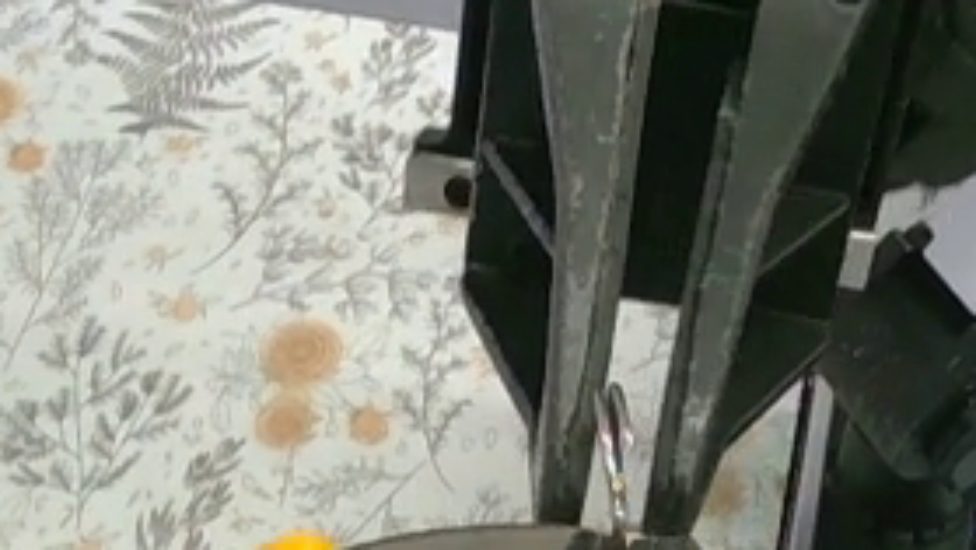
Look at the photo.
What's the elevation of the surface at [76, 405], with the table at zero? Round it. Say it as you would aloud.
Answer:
Zero inches
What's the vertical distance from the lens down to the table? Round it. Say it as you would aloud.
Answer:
Twenty-one inches
